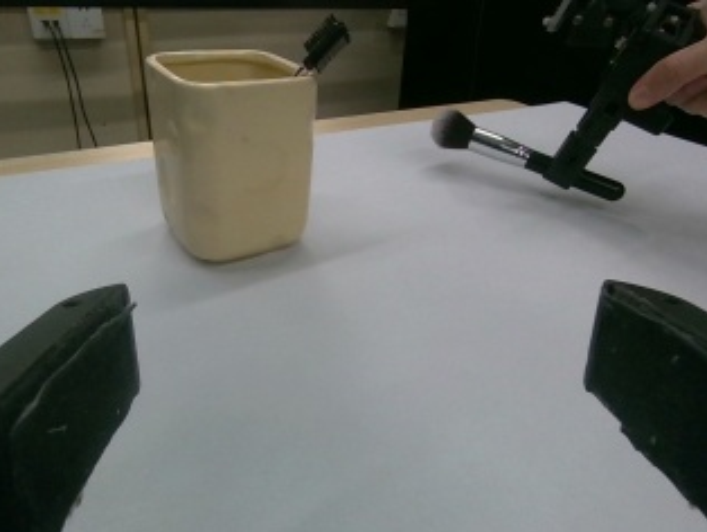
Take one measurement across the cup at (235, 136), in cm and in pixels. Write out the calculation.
True size: about 13.3 cm
Edge pixels: (230, 51), (243, 258)
Apparent size = sqrt((243 - 230)^2 + (258 - 51)^2) = 207 px
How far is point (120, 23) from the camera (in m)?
1.309
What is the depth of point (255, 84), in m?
0.247
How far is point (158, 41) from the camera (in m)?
1.396
